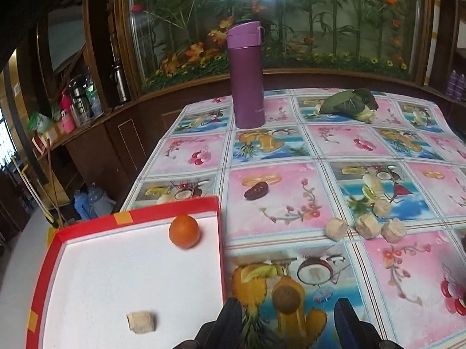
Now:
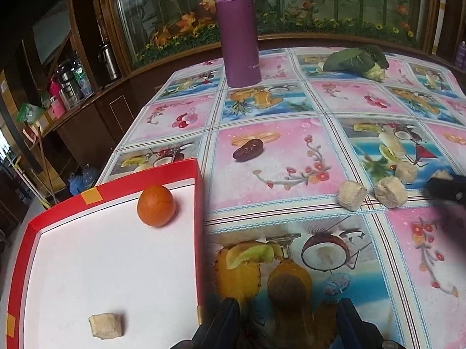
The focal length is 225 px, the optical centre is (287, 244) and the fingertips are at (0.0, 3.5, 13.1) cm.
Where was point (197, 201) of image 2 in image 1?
[219, 231]
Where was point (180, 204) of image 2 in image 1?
[203, 231]
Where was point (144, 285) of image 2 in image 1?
[175, 292]
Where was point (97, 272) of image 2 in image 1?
[129, 280]
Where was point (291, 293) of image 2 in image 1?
[289, 300]
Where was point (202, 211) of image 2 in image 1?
[221, 239]
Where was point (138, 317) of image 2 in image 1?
[169, 317]
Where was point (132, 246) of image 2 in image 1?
[163, 262]
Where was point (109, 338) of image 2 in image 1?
[142, 333]
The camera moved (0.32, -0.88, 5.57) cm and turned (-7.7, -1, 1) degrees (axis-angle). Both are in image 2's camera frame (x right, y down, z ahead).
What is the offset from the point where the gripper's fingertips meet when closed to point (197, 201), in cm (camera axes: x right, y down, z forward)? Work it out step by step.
Match in image 1: (219, 231)
Lens distortion: too large to triangulate
Depth by eye ≈ 15.1 cm
Right of the camera ≈ -6.5 cm
Down from the camera ≈ -3.1 cm
Offset = (right, down, depth) - fingertips = (-6.5, -3.1, 15.1) - (0.0, 3.5, 13.1) = (-6.5, -6.6, 2.0) cm
Between the fingers? no
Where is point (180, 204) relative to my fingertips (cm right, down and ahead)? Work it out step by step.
Match in image 1: (203, 231)
Lens distortion: too large to triangulate
Depth by eye ≈ 17.7 cm
Right of the camera ≈ -9.3 cm
Down from the camera ≈ -3.4 cm
Offset = (right, down, depth) - fingertips = (-9.3, -3.4, 17.7) - (0.0, 3.5, 13.1) = (-9.3, -6.9, 4.6) cm
Between the fingers? no
